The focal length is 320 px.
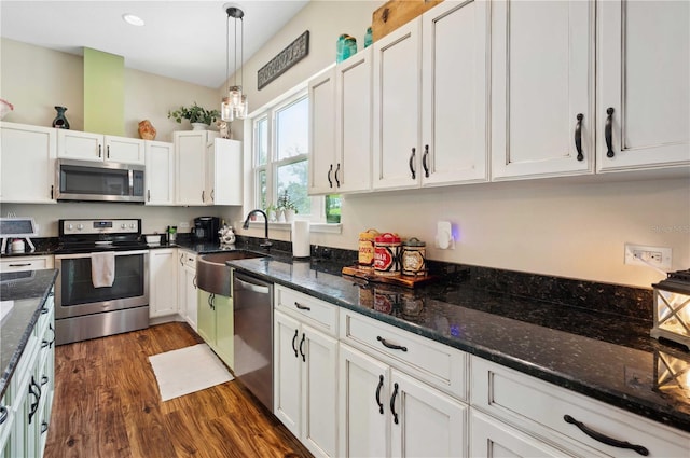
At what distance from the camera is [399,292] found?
1470mm

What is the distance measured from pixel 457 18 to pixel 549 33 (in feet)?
1.32

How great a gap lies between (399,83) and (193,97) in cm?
373

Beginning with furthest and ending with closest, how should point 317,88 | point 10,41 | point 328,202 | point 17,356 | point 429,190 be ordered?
point 10,41 > point 328,202 > point 317,88 > point 429,190 > point 17,356

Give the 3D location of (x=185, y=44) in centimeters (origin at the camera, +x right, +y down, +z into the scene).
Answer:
(-165, -191, 335)

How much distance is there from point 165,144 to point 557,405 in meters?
4.31

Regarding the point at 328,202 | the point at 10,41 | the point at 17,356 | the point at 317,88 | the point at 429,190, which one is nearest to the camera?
the point at 17,356

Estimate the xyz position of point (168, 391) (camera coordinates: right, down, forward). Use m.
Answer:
(-1.25, 1.16, 2.30)

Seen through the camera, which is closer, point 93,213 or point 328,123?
point 328,123

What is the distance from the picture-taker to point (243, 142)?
3814mm

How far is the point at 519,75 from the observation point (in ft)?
3.74

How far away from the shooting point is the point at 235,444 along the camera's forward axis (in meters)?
1.79

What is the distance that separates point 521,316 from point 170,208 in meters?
4.26

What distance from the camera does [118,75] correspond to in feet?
12.0

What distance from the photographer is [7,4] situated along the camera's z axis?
2.77 metres

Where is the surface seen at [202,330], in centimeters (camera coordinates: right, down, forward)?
(-134, 95, 303)

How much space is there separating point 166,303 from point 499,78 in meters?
3.86

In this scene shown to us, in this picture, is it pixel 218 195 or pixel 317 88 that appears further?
pixel 218 195

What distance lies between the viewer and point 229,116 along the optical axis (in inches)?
94.3

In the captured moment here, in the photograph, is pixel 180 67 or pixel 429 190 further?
pixel 180 67

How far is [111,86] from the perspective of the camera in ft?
11.9

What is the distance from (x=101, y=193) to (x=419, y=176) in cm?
352

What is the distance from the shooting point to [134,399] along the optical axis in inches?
86.7
